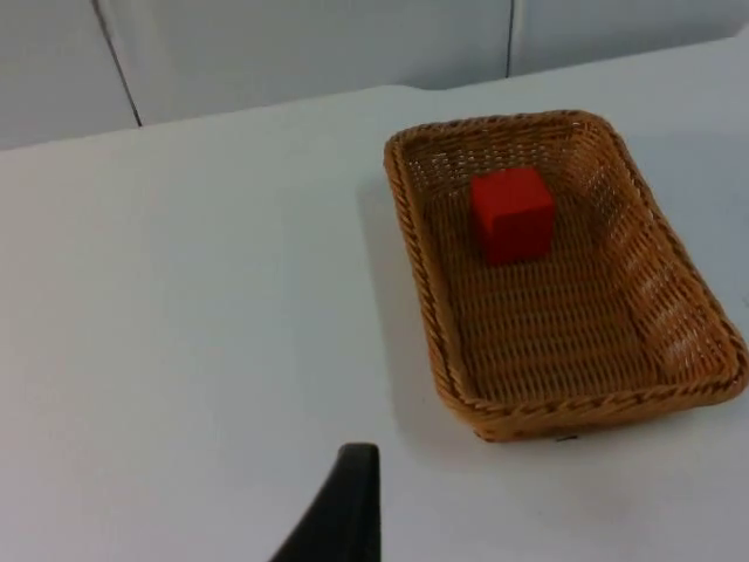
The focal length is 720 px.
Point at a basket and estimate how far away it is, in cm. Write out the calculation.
Location: (599, 334)
Edges: (419, 298), (678, 239)
Size in the image = √((678 - 419)² + (298 - 239)²) = 266 px
Real size ≈ 18.6 cm
Distance from the camera = focal length × real size / size in the image = 720 × 18.6 / 266 = 50.3 cm
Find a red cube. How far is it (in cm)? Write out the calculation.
Location: (510, 199)
Edges: (506, 170), (521, 260)
Size in the image = √((521 - 506)² + (260 - 170)²) = 91 px
Real size ≈ 6.8 cm
Distance from the camera = focal length × real size / size in the image = 720 × 6.8 / 91 = 53.8 cm
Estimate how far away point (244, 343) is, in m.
0.52
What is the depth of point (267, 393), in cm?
49.3
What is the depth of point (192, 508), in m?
0.44
